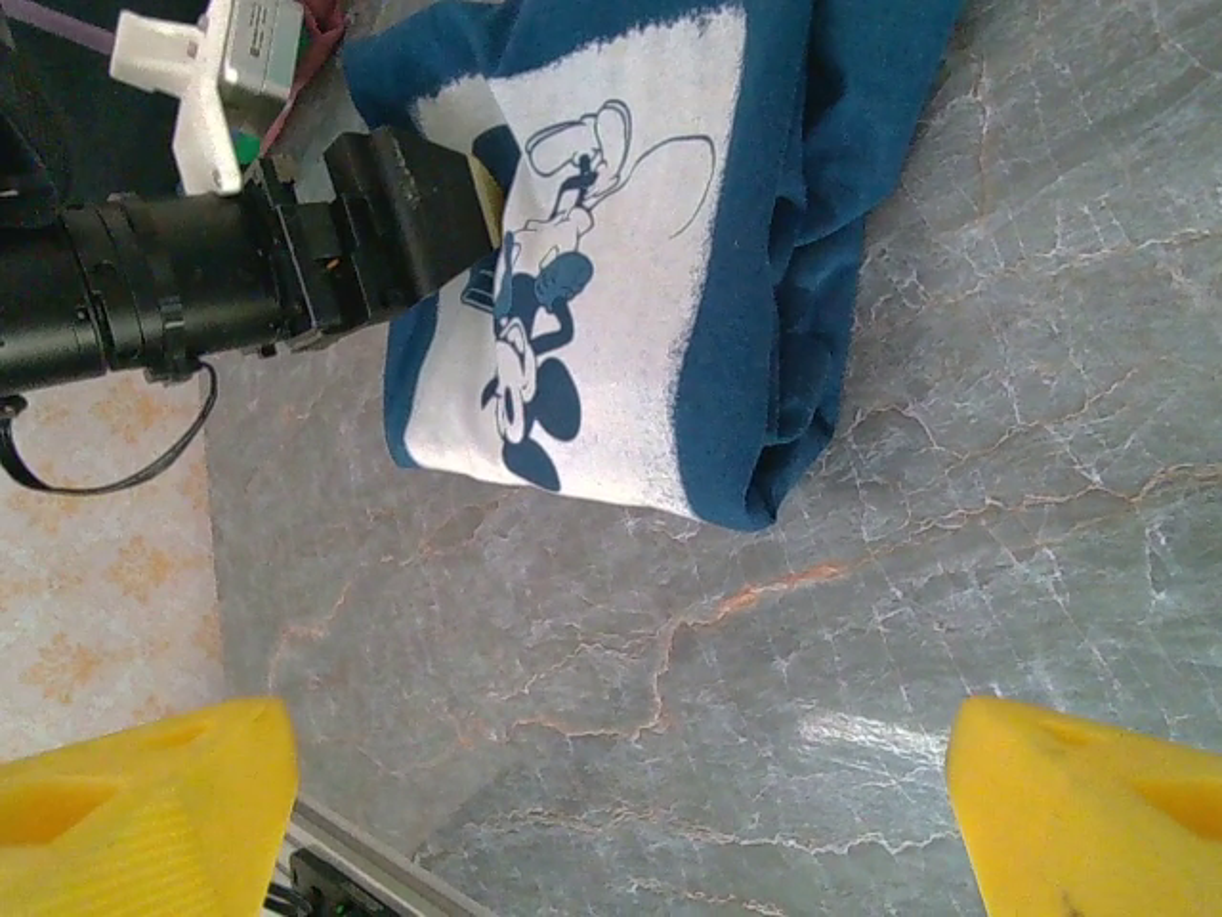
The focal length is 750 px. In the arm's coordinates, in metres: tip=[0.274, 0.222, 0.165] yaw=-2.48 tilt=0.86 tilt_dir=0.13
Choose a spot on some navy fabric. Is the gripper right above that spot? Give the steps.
Navy fabric: pixel (837, 71)
Spot straight below the gripper: (1015, 559)
Offset right in the picture ≈ -0.040 m
Offset up in the picture ≈ 0.131 m
Picture right, in the arm's axes = (cos(yaw), sin(yaw)) = (cos(-2.48), sin(-2.48)) = (-0.789, -0.614)
Picture up, in the arm's axes = (-sin(yaw), cos(yaw)) = (0.614, -0.789)
Move = offset right · picture right + offset up · picture up = -0.040 · (-0.789, -0.614) + 0.131 · (0.614, -0.789) = (0.112, -0.079) m
Target = tip + move = (0.274, 0.222) + (0.112, -0.079) = (0.386, 0.143) m
Distance to move = √(0.112² + (-0.079)²) = 0.137 m
Lined up (within 0.02 m)? 0.137 ≥ 0.02, so no
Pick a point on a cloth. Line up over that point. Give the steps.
Cloth: pixel (694, 153)
Spot straight below the gripper: (1015, 559)
Offset right in the picture ≈ -0.071 m
Offset up in the picture ≈ 0.111 m
Picture right, in the arm's axes = (cos(yaw), sin(yaw)) = (cos(-2.48), sin(-2.48)) = (-0.789, -0.614)
Picture up, in the arm's axes = (-sin(yaw), cos(yaw)) = (0.614, -0.789)
Move = offset right · picture right + offset up · picture up = -0.071 · (-0.789, -0.614) + 0.111 · (0.614, -0.789) = (0.124, -0.044) m
Target = tip + move = (0.274, 0.222) + (0.124, -0.044) = (0.398, 0.178) m
Distance to move = √(0.124² + (-0.044)²) = 0.132 m
Lined up before the move (within 0.02 m)? 0.132 ≥ 0.02, so no
